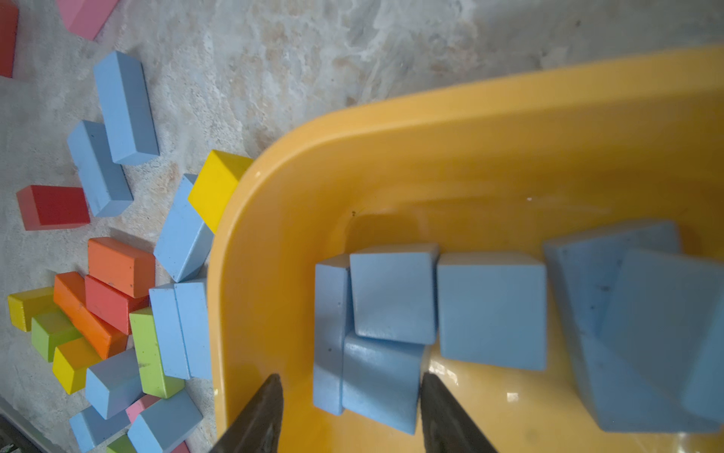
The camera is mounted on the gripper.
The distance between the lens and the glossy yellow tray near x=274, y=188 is 7.0 centimetres.
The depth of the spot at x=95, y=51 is 19.8 centimetres.
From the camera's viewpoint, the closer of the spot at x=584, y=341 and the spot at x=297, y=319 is the spot at x=584, y=341.
